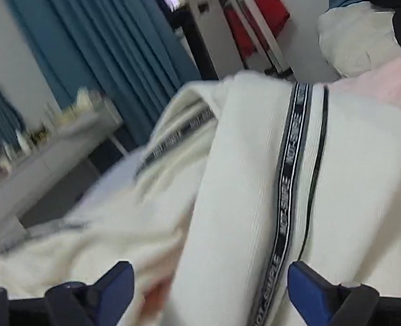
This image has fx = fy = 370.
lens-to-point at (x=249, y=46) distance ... 1.46 m.
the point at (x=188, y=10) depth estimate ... 0.97 m.
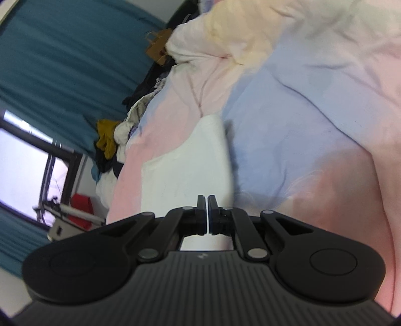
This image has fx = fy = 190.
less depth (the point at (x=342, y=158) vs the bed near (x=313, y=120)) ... The point at (x=342, y=158).
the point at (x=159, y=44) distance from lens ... 1.29 m.
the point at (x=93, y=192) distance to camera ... 1.54 m.
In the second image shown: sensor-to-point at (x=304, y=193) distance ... 0.16 m.
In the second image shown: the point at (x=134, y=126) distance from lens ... 1.11 m.
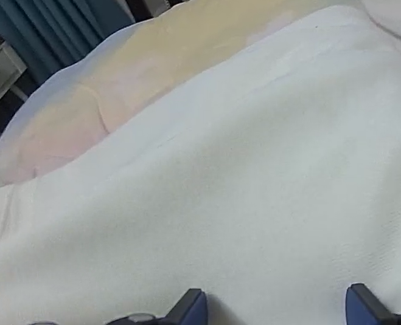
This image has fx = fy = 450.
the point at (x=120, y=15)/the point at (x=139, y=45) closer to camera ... The point at (x=139, y=45).
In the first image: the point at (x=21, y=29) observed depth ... 2.11 m.
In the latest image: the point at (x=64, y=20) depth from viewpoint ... 1.92 m.
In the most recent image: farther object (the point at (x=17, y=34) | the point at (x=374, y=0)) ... The point at (x=17, y=34).
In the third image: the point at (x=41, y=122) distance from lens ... 0.67 m.
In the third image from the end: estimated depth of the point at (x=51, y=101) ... 2.23 m.
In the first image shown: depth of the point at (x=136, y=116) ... 2.13 m.
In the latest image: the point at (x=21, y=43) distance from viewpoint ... 2.01 m.
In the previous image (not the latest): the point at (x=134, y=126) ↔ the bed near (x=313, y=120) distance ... 1.10 m.
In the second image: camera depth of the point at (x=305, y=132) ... 0.19 m.
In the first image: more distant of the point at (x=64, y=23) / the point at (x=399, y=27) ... The point at (x=64, y=23).
